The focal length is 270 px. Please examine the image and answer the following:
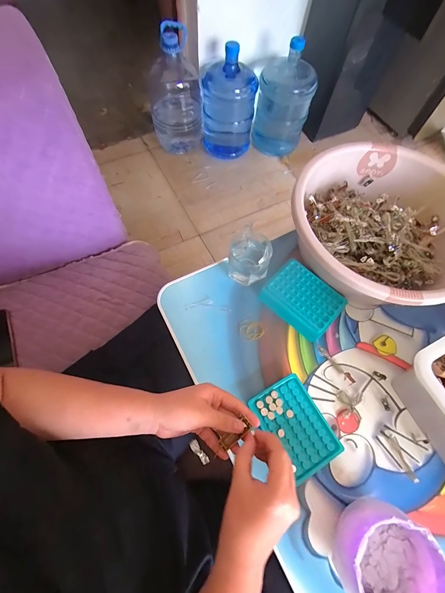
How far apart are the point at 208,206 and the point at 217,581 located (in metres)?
1.290

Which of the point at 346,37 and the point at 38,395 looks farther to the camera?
the point at 346,37

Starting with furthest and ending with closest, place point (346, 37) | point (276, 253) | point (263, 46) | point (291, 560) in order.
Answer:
point (263, 46)
point (346, 37)
point (276, 253)
point (291, 560)

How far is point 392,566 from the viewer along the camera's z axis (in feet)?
1.123

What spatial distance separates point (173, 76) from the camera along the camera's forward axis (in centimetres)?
116.8

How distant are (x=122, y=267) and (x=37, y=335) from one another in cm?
22.1

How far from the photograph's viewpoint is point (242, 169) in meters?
1.412

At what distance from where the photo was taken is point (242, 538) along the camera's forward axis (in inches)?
10.52

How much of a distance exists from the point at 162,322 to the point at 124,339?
0.245 feet

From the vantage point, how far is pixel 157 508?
361mm

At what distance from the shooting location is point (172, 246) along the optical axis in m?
1.180

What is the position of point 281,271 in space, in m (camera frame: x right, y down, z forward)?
(0.109, -0.045, 0.502)

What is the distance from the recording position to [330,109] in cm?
140.4

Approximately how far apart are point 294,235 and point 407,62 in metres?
1.449

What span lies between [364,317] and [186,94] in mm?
1225

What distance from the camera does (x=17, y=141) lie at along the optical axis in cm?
43.9

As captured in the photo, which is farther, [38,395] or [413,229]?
[413,229]

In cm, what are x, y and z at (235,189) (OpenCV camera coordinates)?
(6.7, -53.6, 136.1)

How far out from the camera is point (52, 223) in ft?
1.841

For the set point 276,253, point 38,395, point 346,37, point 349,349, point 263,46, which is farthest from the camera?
point 263,46

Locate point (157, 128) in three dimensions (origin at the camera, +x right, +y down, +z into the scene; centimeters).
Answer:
(-32.4, -84.2, 136.3)

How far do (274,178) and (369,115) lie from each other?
2.428ft

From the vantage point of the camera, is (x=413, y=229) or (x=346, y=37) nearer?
(x=413, y=229)
